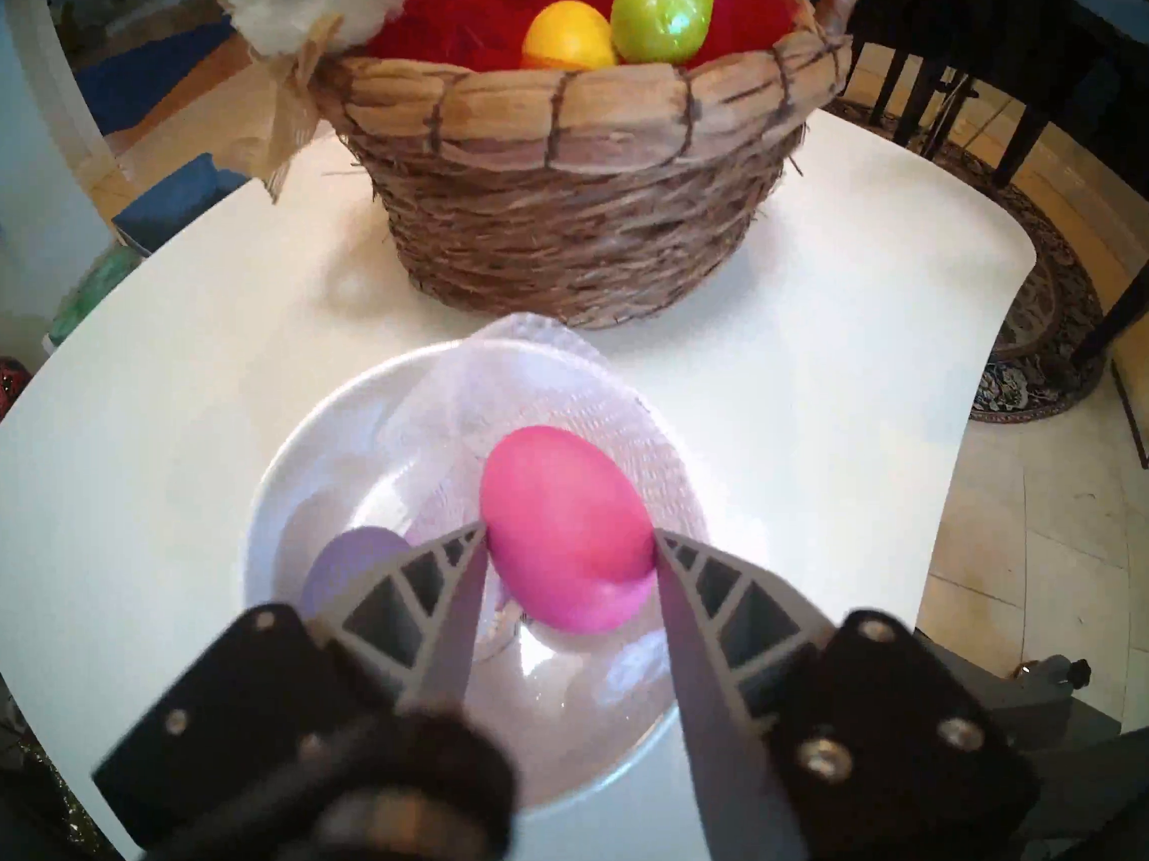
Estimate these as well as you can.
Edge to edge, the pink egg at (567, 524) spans 4.0 cm.
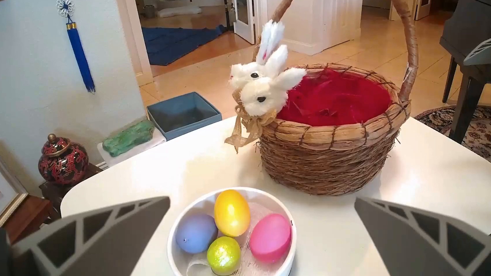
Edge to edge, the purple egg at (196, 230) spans 4.5 cm.
